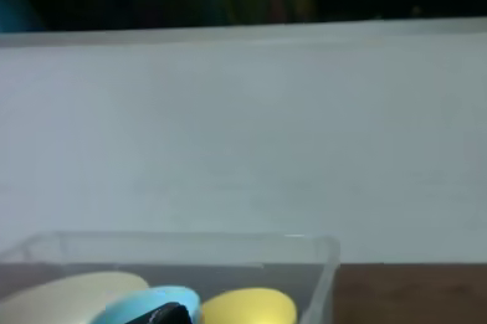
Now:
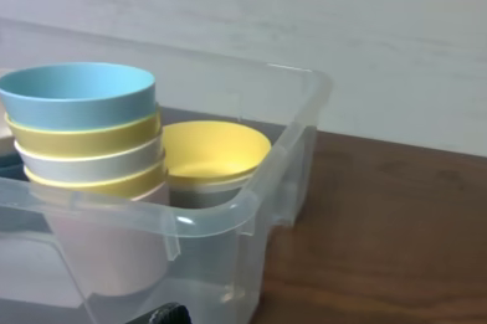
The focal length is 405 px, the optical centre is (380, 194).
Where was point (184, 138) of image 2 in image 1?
[222, 308]
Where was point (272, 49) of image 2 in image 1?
[287, 202]
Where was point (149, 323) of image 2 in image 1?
on the gripper
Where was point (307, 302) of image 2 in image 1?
out of view
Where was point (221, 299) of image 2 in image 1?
out of view
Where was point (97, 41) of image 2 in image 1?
[144, 239]
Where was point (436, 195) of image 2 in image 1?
[451, 316]
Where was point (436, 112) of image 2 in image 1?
[439, 231]
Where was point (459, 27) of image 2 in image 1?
[444, 160]
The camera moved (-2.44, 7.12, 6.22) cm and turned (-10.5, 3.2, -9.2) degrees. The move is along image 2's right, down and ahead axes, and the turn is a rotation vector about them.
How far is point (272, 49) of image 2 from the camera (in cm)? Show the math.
Match in image 1: (287, 202)
Lens distortion: small
With the camera's turn undone = (287, 202) rotated by (10.5, -3.2, 9.2) degrees = (267, 110)
Shift in y = 110 - 49 = 61 px
Pixels from centre = 110 - 194 = -84 px
Depth = (focal length * move down - pixels from centre * move ahead) / shift = (405 * 7.12 - (-84) * 6.22) / 61 = (2883.6 - (-522.48)) / 61 = 3406.08 / 61 = 55.8 cm
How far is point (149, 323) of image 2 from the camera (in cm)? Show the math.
Match in image 1: it moves with the camera, so can't triangulate
Depth: about 8.4 cm
